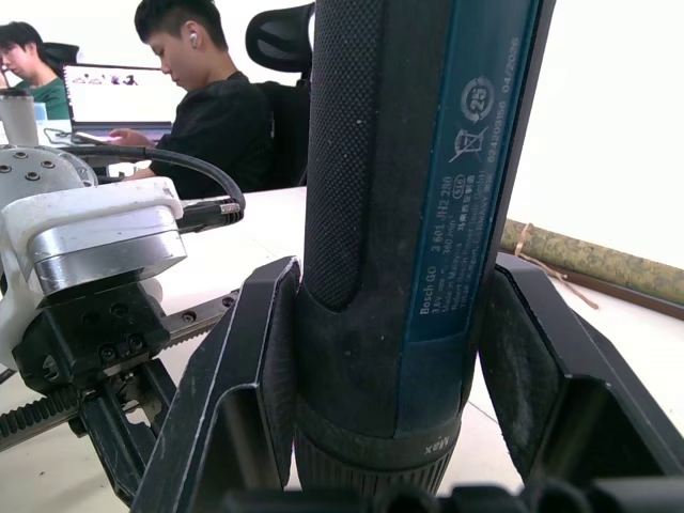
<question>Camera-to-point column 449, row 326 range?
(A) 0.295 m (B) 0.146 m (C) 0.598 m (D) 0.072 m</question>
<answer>D</answer>
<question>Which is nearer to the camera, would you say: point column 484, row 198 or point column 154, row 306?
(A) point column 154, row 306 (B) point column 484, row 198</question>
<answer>B</answer>
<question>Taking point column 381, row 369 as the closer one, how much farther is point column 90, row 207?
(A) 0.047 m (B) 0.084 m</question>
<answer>A</answer>
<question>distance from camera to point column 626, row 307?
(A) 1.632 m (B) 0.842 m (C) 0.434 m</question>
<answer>C</answer>
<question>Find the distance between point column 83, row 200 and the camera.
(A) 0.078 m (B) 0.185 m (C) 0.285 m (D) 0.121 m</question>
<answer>D</answer>
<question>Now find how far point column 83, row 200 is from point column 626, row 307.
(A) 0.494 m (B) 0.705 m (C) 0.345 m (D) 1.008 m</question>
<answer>A</answer>
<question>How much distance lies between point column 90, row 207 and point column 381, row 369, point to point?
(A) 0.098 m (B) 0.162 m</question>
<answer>A</answer>
